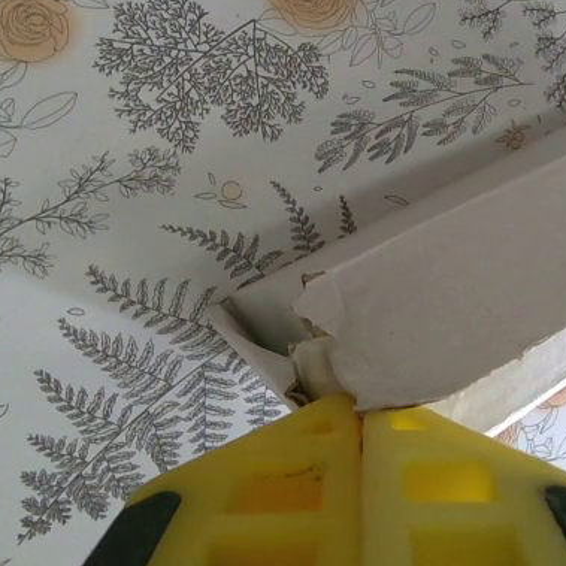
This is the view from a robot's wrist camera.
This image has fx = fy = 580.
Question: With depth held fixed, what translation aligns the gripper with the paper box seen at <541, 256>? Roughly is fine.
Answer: Right 3 centimeters, up 2 centimeters.

